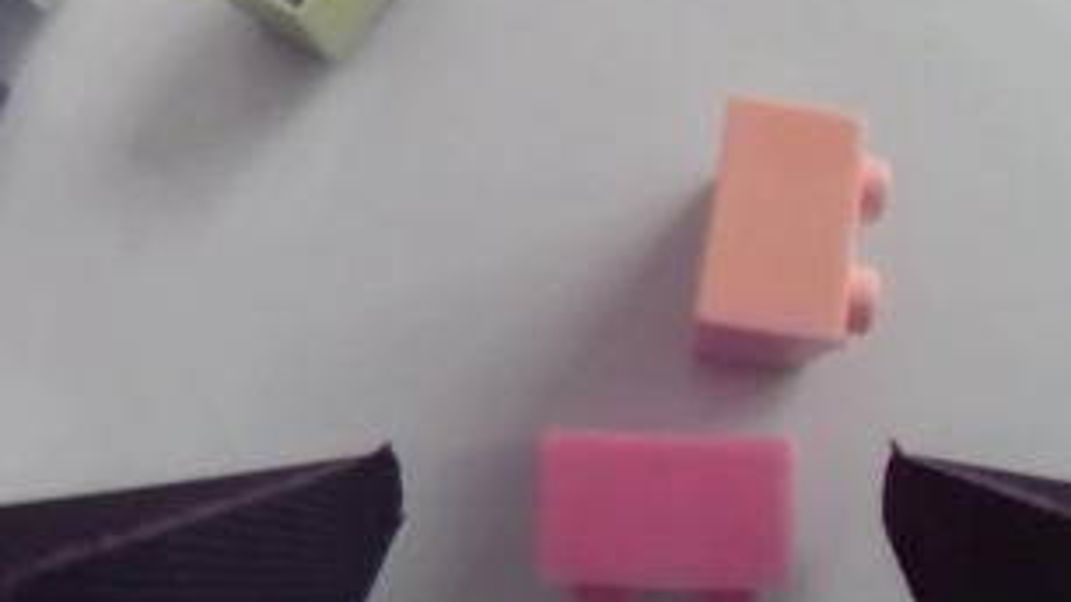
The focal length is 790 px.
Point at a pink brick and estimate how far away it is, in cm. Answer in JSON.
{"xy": [666, 519], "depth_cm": 9.3}
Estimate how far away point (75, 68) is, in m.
0.151
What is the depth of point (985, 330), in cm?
12.7
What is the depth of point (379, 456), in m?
0.102
